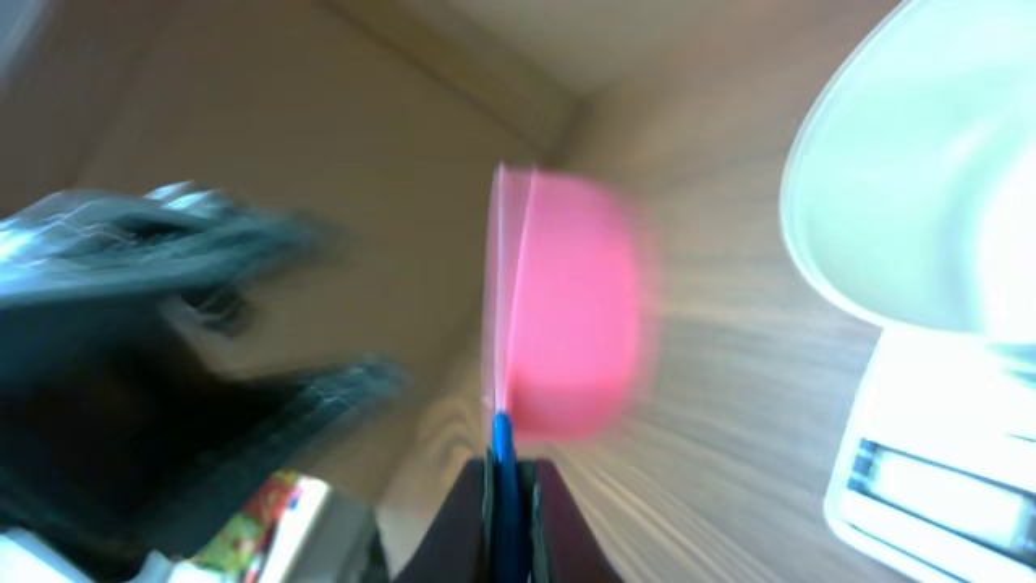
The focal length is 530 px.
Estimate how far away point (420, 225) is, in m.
0.854
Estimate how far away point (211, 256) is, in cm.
12.5
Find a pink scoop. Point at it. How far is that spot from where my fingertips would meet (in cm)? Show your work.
Where the fingertips would meet: at (511, 483), depth ~ 9.5 cm
Pink scoop: at (562, 334), depth ~ 10.4 cm
Forward = object depth - fingertip depth = 10.4 - 9.5 = 0.9 cm
Right of the fingertips ~ 1.0 cm
Down from the fingertips ~ -2.6 cm
Distance = sqrt(forward**2 + right**2 + down**2) = sqrt(0.9**2 + 1.0**2 + (-2.6)**2) = 2.9 cm
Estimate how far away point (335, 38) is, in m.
0.801
